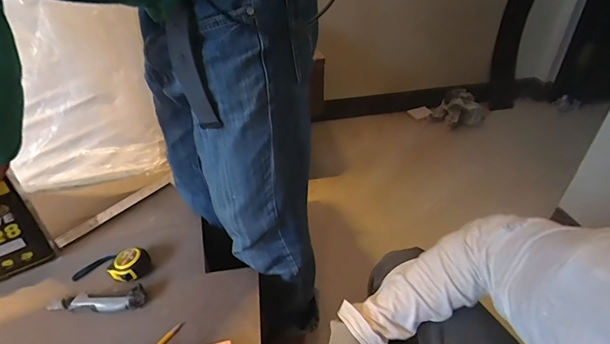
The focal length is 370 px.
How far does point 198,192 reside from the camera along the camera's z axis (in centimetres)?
80.3

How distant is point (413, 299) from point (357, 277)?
0.710 metres

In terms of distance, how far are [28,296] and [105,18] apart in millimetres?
609

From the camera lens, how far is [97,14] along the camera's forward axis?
83.4cm

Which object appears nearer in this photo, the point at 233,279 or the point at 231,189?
the point at 231,189

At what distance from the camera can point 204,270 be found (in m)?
0.717

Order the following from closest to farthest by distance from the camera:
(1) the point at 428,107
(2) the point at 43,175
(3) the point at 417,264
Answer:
(3) the point at 417,264 < (2) the point at 43,175 < (1) the point at 428,107

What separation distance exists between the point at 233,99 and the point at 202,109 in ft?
0.159

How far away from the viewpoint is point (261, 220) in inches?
25.10

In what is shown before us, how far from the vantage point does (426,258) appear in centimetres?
48.2

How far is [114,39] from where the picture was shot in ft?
2.839

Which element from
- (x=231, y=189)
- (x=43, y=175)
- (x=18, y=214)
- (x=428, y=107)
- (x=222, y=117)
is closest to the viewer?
(x=222, y=117)

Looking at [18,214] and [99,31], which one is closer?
[18,214]

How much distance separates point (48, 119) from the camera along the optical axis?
89.3 centimetres

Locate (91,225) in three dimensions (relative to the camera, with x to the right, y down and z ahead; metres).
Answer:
(-0.492, 0.123, 0.847)

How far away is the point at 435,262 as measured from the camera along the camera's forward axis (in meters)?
0.474

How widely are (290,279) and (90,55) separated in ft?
2.297

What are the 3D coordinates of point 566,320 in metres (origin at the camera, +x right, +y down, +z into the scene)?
(0.182, 0.103, 0.255)

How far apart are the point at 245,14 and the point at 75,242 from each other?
2.107 ft

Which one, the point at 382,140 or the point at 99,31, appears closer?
the point at 99,31

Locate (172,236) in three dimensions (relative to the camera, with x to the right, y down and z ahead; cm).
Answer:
(-28.8, 13.9, 79.8)

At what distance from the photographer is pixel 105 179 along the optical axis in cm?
97.4

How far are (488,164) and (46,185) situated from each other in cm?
156.1
